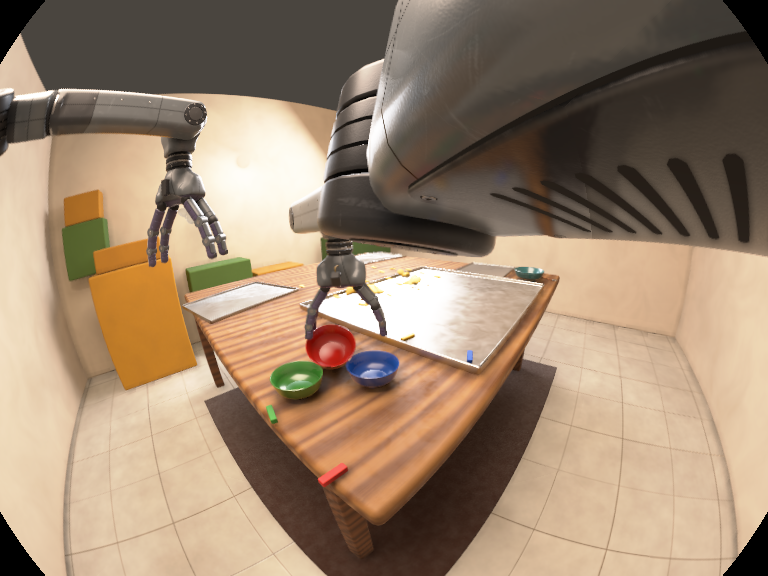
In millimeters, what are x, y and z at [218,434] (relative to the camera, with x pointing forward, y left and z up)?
(1171, 949, -840)

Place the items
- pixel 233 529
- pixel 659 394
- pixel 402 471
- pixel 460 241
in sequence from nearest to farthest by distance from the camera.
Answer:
pixel 460 241
pixel 402 471
pixel 233 529
pixel 659 394

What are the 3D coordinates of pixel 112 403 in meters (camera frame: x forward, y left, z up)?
(1.159, 2.102, -0.894)

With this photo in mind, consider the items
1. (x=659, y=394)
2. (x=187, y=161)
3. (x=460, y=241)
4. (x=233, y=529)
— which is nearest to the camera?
(x=460, y=241)

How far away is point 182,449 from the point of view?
99.6cm

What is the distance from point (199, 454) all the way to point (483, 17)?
1.671 m

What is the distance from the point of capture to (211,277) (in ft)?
6.699

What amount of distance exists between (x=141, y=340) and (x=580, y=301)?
417.3cm

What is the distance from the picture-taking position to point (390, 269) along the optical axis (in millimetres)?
1653

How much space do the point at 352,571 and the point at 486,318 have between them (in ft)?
3.416

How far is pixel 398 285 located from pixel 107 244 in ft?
8.028

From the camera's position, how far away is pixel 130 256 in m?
1.364

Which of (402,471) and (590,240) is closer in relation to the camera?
(402,471)

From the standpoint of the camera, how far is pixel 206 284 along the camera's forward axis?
201.4cm

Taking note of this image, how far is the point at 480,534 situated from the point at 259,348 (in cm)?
105.6

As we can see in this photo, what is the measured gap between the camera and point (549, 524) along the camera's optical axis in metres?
0.609

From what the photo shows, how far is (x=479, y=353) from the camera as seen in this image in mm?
664

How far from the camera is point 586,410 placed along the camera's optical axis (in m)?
1.178

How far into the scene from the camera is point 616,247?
1.994 m

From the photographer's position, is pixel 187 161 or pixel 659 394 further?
pixel 659 394

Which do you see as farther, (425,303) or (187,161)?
(425,303)

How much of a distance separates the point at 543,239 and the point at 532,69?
3.120m

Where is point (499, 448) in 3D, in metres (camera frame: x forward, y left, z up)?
(1.073, -0.570, -0.793)
